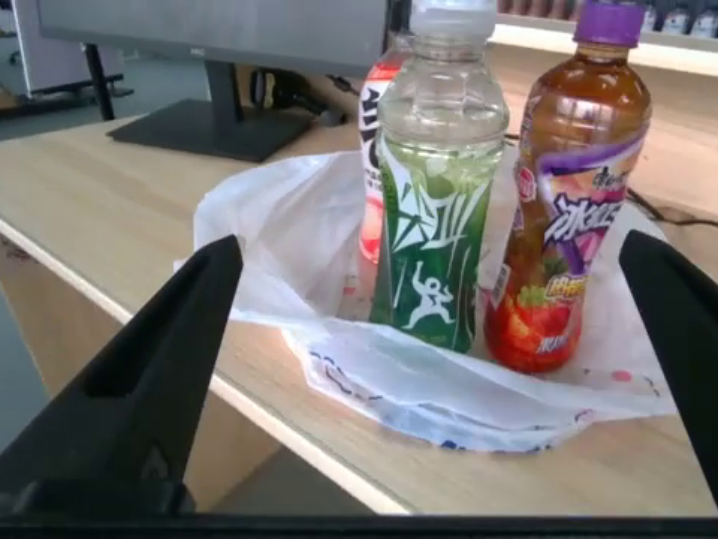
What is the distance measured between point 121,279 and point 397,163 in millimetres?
265

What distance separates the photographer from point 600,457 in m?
0.255

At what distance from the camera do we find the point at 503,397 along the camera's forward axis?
0.811ft

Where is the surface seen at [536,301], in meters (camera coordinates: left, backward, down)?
(-0.099, -0.266, 0.018)

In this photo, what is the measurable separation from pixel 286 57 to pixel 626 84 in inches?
19.21

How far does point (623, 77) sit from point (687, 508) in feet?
0.690

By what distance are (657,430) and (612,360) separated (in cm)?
4.5

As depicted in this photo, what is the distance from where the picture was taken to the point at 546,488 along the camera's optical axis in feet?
0.793

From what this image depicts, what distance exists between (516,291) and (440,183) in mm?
89

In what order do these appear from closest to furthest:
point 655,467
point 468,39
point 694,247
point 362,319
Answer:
point 468,39 → point 655,467 → point 362,319 → point 694,247

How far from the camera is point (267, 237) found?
1.234 feet

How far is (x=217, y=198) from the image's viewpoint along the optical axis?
1.172 ft

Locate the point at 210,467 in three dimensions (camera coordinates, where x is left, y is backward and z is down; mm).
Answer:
(343, -1183, 464)

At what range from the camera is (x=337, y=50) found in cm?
58.2

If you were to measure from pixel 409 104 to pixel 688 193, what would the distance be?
0.459 m

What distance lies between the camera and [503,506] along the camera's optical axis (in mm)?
236

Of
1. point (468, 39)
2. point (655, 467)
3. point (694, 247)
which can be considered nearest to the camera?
point (468, 39)

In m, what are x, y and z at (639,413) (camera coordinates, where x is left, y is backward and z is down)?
(-0.140, -0.233, 0.072)

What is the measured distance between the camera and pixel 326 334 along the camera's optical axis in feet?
0.877

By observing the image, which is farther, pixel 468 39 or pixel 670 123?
pixel 670 123

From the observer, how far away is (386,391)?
0.849 feet

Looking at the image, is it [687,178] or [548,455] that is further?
[687,178]

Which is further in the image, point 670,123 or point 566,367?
point 670,123
